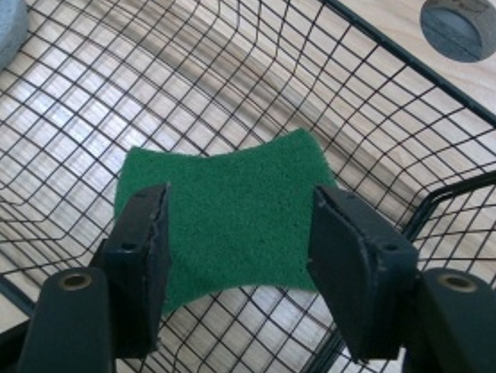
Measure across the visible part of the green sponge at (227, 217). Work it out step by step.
True size: about 6.5 cm
Opposite edges: (220, 156), (235, 286)
Size in the image = sqrt((235 - 220)^2 + (286 - 156)^2) = 131 px
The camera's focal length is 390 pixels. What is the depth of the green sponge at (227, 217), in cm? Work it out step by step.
Depth = focal length * true size / size in the image = 390 * 6.5 / 131 = 19.4 cm
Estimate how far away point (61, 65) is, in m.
0.212
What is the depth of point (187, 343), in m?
0.184
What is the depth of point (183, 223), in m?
0.191
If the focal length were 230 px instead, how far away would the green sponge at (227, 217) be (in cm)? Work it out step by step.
Depth = focal length * true size / size in the image = 230 * 6.5 / 131 = 11.4 cm
